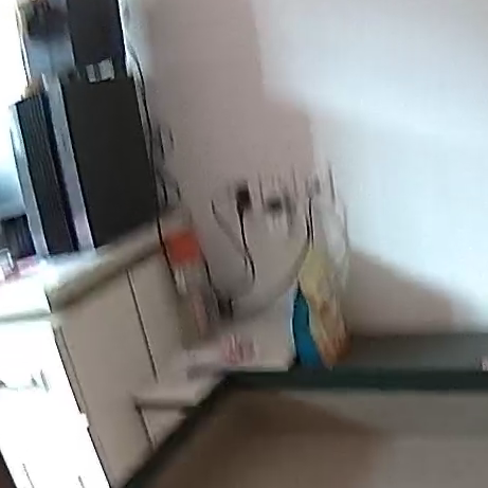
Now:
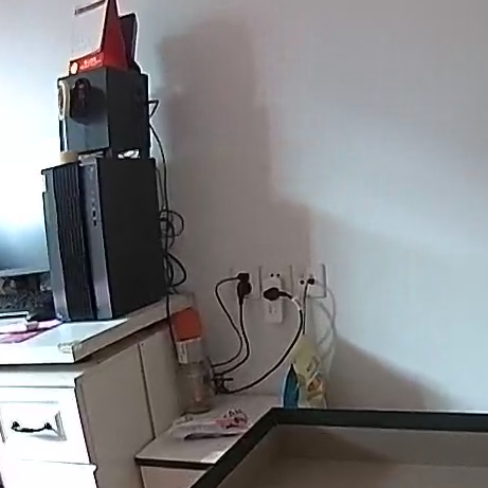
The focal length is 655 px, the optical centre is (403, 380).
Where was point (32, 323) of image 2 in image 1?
[13, 269]
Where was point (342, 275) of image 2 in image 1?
[350, 178]
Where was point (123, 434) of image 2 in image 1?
[119, 378]
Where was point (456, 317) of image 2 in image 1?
[483, 217]
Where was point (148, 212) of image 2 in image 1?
[129, 132]
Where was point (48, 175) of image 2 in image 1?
[13, 110]
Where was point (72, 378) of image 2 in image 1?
[52, 327]
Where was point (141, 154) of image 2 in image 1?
[116, 71]
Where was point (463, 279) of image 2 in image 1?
[487, 175]
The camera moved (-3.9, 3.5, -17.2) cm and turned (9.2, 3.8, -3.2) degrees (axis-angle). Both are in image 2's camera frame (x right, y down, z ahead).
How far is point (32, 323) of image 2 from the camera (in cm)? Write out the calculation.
Same point in image 1: (13, 269)
Lens distortion: too large to triangulate
Depth ≈ 138.4 cm
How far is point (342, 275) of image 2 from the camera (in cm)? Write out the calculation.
Same point in image 1: (350, 178)
Lens distortion: too large to triangulate
Depth ≈ 158.1 cm
